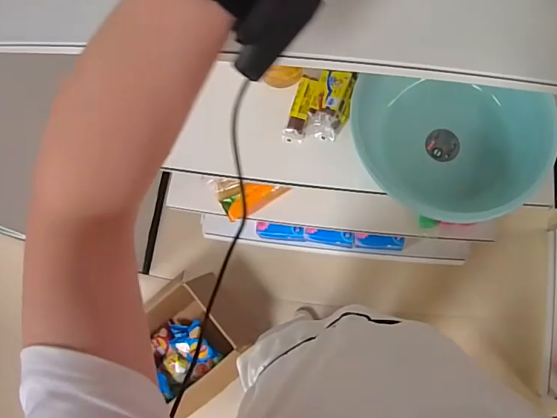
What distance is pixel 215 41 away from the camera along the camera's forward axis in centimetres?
26.4

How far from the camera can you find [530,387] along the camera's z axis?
1.35 metres

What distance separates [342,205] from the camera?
116.5 cm

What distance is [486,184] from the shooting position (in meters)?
0.73

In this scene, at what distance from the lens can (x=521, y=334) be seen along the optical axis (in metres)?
1.34

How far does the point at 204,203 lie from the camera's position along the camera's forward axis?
124.2 centimetres

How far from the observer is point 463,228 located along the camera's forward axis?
108.6cm

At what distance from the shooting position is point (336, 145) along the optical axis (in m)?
0.78

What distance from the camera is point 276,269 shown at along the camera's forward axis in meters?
1.58
